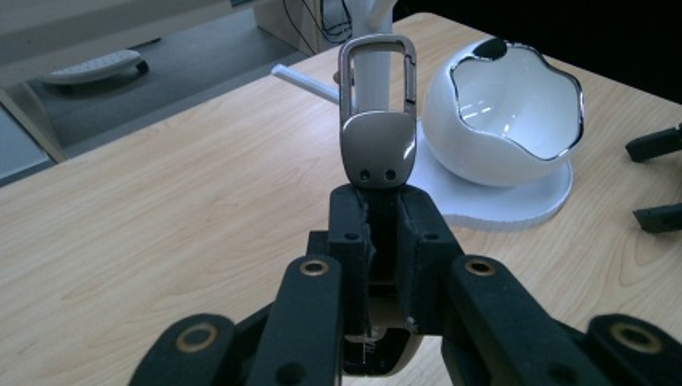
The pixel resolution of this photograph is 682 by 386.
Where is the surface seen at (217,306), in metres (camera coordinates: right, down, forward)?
(-0.096, 0.088, 0.271)

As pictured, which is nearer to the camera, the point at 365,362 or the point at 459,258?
the point at 459,258

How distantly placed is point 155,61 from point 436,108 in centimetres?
194.0

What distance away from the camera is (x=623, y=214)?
1.029 feet

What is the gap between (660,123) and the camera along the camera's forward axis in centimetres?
39.6

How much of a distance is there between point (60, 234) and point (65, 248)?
0.069 feet

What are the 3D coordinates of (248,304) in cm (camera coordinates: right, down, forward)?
(-7.2, 8.7, 27.0)

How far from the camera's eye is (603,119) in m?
0.404

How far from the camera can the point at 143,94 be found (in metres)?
1.598

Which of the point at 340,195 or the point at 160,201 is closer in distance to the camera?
the point at 340,195

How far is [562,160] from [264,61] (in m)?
1.698

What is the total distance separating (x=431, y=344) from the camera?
246 millimetres

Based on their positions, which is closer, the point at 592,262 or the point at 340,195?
the point at 340,195

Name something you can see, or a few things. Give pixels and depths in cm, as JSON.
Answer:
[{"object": "silver metal clip", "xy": [375, 121], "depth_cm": 10.2}]

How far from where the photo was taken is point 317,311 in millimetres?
61

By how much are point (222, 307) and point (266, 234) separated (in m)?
0.073

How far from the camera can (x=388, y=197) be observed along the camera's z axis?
10.8 centimetres

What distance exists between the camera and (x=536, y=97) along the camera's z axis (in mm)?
329
